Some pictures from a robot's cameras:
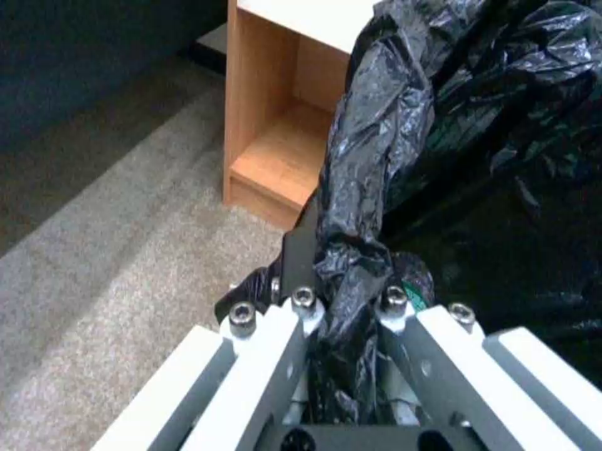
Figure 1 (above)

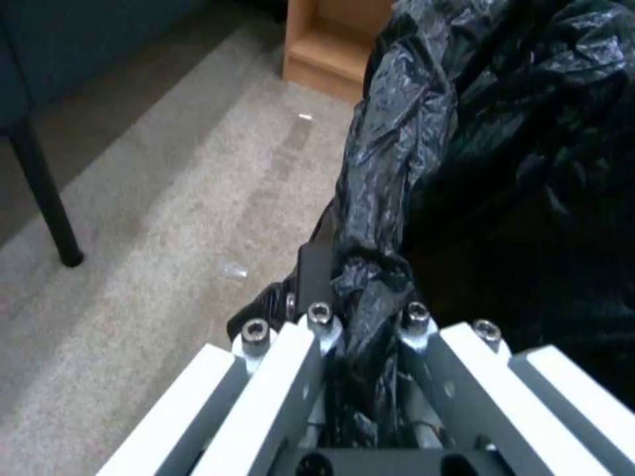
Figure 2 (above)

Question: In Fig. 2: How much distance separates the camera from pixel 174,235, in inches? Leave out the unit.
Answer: 21.5

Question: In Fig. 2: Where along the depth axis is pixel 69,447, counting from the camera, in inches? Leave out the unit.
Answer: 14.0

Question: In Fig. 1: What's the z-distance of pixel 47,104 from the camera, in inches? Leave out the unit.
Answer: 13.7

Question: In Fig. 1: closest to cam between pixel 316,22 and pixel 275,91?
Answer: pixel 316,22

